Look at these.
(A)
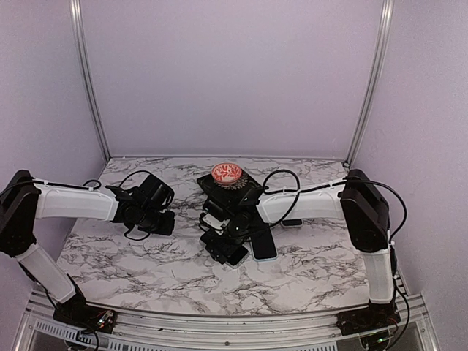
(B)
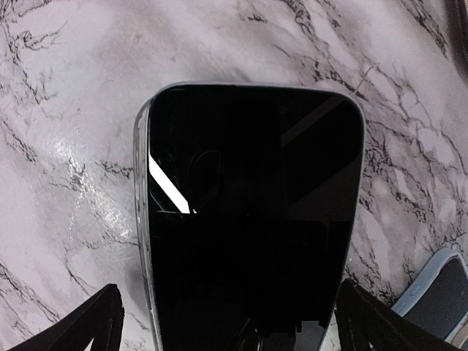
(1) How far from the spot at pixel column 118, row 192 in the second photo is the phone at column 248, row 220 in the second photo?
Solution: They're about 0.054 metres apart.
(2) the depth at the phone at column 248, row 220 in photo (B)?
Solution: About 0.083 metres.
